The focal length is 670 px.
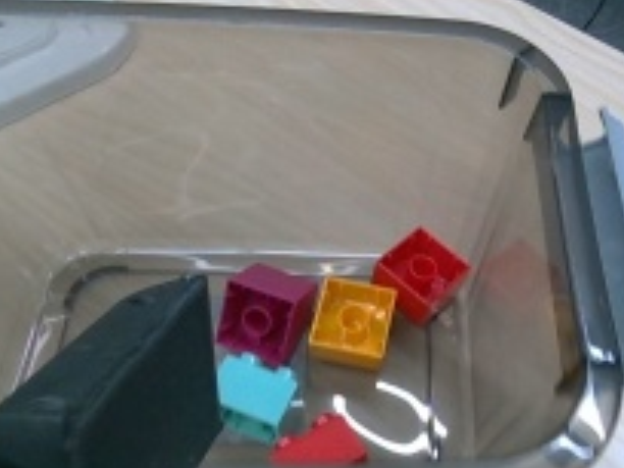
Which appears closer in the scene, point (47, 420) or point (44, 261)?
point (47, 420)

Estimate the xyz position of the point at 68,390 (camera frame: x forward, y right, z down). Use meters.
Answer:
(0.070, -0.024, 0.016)

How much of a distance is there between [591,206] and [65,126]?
204mm

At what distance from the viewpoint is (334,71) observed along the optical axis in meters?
0.25

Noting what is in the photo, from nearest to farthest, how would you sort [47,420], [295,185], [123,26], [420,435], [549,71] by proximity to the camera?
[47,420]
[549,71]
[123,26]
[420,435]
[295,185]

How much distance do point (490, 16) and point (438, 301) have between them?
0.755ft

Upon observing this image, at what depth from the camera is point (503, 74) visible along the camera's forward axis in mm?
229

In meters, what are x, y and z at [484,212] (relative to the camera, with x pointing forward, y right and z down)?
(0.275, 0.073, -0.009)

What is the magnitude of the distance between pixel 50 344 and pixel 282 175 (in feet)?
0.42

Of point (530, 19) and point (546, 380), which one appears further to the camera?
point (530, 19)

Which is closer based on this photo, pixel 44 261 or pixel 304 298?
pixel 304 298

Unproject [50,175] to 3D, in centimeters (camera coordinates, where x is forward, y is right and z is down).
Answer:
(30.7, -11.0, -2.4)

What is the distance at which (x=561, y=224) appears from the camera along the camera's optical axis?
0.611 ft

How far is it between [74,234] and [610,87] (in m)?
0.31

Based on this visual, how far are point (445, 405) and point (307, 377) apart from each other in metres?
0.06

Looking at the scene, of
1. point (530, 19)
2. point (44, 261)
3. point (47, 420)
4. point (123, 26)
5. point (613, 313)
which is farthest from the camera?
point (530, 19)

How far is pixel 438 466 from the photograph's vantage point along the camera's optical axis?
0.484 feet

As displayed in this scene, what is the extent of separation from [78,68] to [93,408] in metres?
0.21

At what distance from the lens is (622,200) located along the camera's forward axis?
0.19 metres

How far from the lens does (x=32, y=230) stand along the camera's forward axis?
1.102 feet

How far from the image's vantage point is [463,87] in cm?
24.0

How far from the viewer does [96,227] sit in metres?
0.34

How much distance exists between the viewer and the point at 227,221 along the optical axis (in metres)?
0.33
